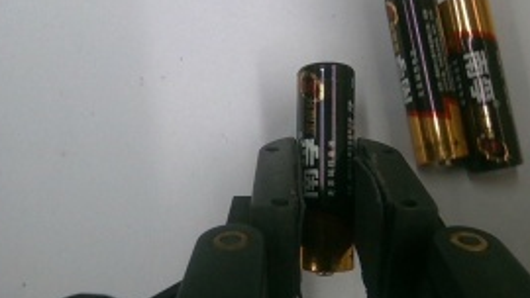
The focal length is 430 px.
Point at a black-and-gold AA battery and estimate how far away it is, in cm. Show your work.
Location: (324, 79)
Endpoints: (325, 63), (325, 273)
Size in pixels = 273 − 63 = 210 px
True size ≈ 4.7 cm
Distance from the camera = focal length × true size / size in pixels = 430 × 4.7 / 210 = 9.6 cm
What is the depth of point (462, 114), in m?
0.115
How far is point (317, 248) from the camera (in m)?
0.096
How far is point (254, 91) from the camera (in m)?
0.124
